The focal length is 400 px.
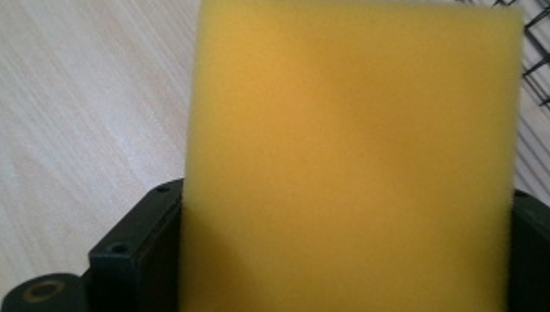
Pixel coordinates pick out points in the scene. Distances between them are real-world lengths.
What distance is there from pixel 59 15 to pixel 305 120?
0.486 ft

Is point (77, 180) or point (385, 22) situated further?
point (77, 180)

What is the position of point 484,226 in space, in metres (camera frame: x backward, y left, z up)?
(-0.079, -0.043, -0.014)

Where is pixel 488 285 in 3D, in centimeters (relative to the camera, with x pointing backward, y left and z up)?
(-7.8, -4.4, -2.7)

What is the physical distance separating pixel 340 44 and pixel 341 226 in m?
0.036

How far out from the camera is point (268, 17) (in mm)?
81

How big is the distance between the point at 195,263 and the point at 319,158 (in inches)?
1.30

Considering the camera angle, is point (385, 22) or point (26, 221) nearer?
point (385, 22)

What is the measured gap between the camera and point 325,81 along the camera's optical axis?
0.261 feet

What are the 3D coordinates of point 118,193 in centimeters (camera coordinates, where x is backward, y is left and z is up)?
(-16.4, 6.3, -1.5)

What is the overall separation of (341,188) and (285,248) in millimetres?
17

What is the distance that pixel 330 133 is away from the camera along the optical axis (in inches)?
3.12

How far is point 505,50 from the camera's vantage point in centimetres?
8.0

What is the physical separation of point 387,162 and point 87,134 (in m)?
0.135

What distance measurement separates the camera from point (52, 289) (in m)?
0.064

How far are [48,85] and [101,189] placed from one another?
0.051m

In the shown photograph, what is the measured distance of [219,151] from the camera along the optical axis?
81 mm

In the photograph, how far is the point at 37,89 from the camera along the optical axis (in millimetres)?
174

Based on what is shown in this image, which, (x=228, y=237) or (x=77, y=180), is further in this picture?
(x=77, y=180)

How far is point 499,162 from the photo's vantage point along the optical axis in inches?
3.12

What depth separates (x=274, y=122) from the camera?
0.262 feet
